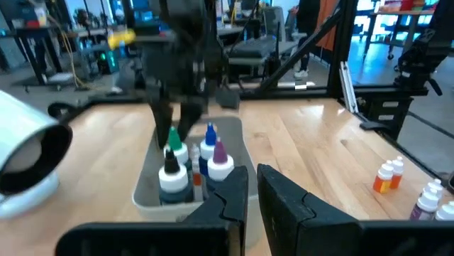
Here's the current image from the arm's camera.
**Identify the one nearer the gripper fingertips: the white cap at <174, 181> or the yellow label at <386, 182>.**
the white cap

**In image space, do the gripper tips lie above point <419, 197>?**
yes

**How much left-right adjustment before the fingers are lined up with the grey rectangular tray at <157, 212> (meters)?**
0.08 metres left

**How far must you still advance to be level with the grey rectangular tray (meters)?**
~0.08 metres

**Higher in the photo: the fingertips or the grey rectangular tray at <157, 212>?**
the fingertips

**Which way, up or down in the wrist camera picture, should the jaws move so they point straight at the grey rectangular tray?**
down

